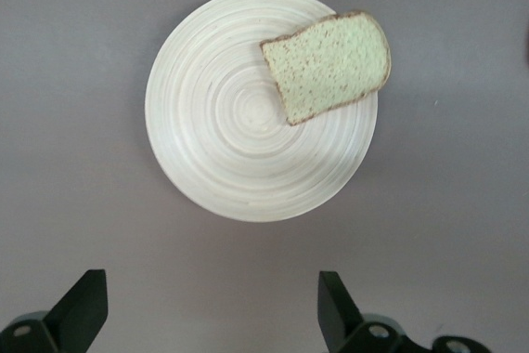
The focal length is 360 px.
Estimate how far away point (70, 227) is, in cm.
52.5
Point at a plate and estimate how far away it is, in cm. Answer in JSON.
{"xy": [232, 142], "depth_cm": 50.2}
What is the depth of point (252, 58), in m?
0.475
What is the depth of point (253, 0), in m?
0.437
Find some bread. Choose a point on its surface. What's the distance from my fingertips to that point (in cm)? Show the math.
Where the fingertips would meet: pixel (212, 292), depth ≈ 16.4 cm
Bread: pixel (329, 66), depth ≈ 44.6 cm
Forward = object depth - fingertip depth = 44.6 - 16.4 = 28.2 cm
Right of the fingertips ≈ 12.8 cm
Down from the fingertips ≈ -17.4 cm
Straight-line distance = sqrt(forward^2 + right^2 + down^2) = sqrt(28.2^2 + 12.8^2 + (-17.4)^2) = 35.5 cm
